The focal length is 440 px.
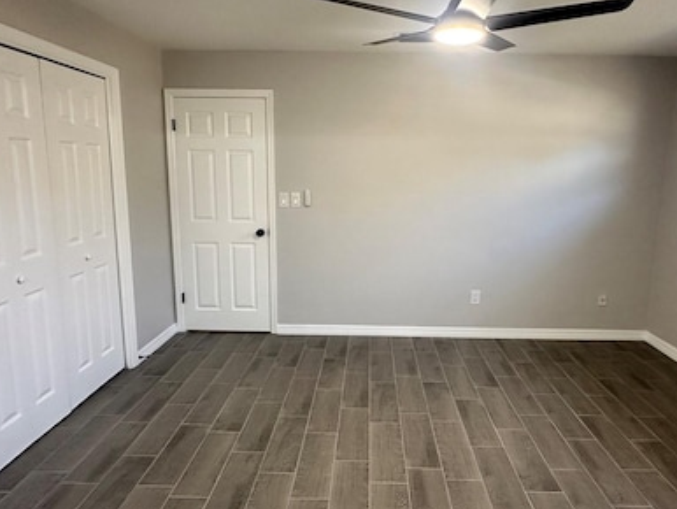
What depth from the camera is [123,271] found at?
3.22 m

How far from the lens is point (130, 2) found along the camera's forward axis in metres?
2.56

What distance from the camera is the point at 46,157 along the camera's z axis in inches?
97.0

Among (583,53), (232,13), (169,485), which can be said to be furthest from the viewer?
(583,53)

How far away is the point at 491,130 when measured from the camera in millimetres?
3512

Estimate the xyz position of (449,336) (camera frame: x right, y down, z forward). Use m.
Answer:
(1.01, 0.72, 3.86)

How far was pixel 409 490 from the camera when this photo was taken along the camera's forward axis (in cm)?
209

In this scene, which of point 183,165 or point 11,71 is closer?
point 11,71

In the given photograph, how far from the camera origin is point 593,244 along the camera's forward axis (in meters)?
3.62

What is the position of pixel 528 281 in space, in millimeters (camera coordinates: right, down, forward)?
(1676, 231, 3729)

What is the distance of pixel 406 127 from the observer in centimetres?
357

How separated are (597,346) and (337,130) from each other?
287 cm

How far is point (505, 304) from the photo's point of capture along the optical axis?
379 centimetres

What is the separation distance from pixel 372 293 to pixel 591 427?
1.91 m

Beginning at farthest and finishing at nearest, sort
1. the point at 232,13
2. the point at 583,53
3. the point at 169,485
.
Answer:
the point at 583,53, the point at 232,13, the point at 169,485

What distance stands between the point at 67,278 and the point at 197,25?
5.91 feet

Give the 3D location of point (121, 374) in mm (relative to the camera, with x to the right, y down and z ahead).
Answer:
(-1526, 849, 3281)

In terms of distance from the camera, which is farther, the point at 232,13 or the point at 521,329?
the point at 521,329

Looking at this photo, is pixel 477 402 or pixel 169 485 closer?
pixel 169 485

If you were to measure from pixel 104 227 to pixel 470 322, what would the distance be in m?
2.95

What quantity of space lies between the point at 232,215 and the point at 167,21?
1.52 m

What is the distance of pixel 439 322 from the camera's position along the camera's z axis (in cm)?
386

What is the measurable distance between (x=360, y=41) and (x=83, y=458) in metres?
3.11
